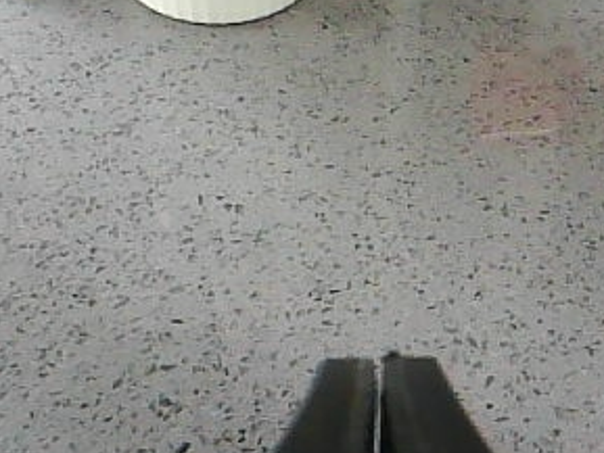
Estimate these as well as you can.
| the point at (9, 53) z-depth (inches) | 14.1 |
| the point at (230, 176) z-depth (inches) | 12.7 |
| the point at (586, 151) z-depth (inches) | 13.0 |
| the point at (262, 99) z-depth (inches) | 13.6 |
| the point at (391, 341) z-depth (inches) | 11.0 |
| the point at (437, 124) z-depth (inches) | 13.3 |
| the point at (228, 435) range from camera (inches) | 10.3 |
